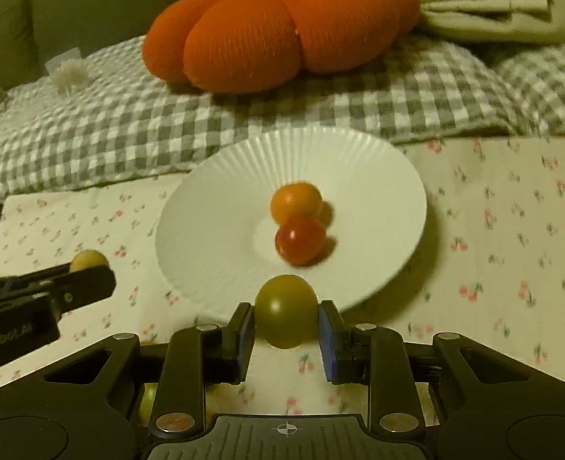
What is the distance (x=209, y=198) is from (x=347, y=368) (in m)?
0.259

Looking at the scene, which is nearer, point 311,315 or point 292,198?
point 311,315

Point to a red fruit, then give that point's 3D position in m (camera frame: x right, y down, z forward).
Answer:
(300,239), at (0.012, 0.007, 0.270)

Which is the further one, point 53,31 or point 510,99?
point 53,31

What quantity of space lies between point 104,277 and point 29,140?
46.6 cm

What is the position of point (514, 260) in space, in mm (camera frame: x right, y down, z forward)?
(174, 24, 248)

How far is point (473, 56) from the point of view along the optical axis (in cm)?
42.2

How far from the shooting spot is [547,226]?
0.258 metres

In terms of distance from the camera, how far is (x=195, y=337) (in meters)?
0.092

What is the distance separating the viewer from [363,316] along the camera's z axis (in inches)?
9.75

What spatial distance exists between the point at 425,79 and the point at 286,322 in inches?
13.81

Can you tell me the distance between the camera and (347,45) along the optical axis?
0.343 metres

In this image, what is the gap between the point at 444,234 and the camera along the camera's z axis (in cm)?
28.2

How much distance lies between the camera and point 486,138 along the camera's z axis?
0.323 meters

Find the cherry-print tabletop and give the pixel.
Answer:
[544,235]

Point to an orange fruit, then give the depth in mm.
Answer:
(295, 199), 293 mm

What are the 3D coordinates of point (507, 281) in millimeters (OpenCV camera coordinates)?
(160, 38, 237)

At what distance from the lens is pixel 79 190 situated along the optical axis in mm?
451

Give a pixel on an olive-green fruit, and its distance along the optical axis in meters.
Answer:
[285, 310], 0.130 meters

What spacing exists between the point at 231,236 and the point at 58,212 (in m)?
0.269
